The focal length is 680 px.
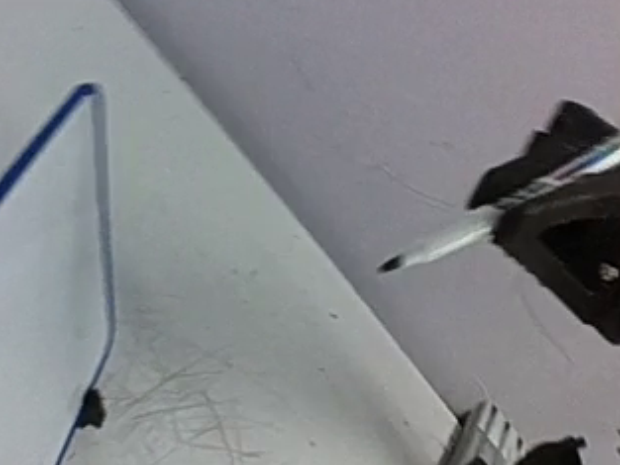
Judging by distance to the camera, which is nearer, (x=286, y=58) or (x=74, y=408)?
(x=74, y=408)

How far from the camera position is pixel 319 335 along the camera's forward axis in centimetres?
68.7

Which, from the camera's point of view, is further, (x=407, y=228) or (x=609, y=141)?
(x=407, y=228)

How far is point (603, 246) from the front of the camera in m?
0.24

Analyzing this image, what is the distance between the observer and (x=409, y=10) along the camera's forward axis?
0.70 m

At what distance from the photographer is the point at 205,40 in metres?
0.80

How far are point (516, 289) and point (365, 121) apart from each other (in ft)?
0.84

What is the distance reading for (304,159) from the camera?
79.0cm

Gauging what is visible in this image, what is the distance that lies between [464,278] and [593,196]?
0.55 m

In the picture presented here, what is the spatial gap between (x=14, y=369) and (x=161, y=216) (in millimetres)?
340

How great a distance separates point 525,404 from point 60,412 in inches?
23.17

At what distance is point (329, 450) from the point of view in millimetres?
594

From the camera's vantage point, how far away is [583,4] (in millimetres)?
626

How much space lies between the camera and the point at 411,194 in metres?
0.76

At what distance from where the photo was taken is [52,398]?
0.35 metres

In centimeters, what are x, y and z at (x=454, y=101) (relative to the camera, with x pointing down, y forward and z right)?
(-13.8, 70.9, 15.8)

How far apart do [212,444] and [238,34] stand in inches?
19.12

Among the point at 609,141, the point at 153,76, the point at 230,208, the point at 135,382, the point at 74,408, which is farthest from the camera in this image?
the point at 153,76

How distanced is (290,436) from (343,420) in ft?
0.26

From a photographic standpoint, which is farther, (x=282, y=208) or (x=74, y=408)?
(x=282, y=208)

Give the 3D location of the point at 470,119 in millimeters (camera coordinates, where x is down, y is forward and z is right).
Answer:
(-119, 709, 175)

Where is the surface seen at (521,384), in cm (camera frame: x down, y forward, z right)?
(18.3, 77.6, 25.7)

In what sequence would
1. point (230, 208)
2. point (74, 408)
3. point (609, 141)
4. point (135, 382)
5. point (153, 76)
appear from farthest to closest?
point (153, 76), point (230, 208), point (135, 382), point (74, 408), point (609, 141)
